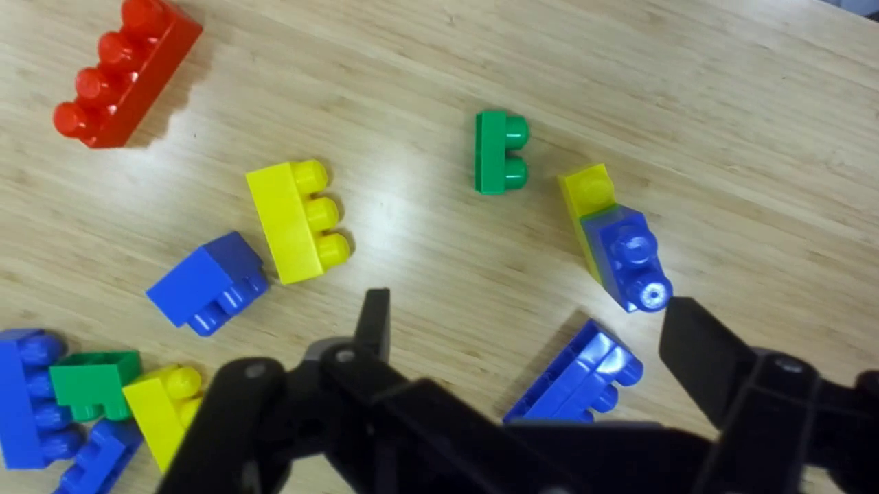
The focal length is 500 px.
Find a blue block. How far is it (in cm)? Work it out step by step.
Pixel: (209, 289)
Opposite edges: (187, 257), (235, 315)
Span in the image = sqrt((235 - 187)^2 + (315 - 257)^2) = 75 px
Physical span: about 5.9 cm
Depth = focal length * physical span / span in the image = 500 * 5.9 / 75 = 39.3 cm
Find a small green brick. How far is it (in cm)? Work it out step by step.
Pixel: (90, 376)
Opposite edges: (94, 352), (97, 417)
Span in the image = sqrt((97 - 94)^2 + (417 - 352)^2) = 65 px
Physical span: about 6.1 cm
Depth = focal length * physical span / span in the image = 500 * 6.1 / 65 = 46.9 cm
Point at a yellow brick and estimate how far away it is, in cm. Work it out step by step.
Pixel: (297, 215)
Opposite edges: (282, 163), (318, 276)
Span in the image = sqrt((318 - 282)^2 + (276 - 163)^2) = 119 px
Physical span: about 9.6 cm
Depth = focal length * physical span / span in the image = 500 * 9.6 / 119 = 40.3 cm
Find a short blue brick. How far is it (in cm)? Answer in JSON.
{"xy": [596, 362], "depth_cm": 41.8}
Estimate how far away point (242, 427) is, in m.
0.090
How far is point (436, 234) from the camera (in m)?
0.443
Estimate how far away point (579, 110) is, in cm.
41.0
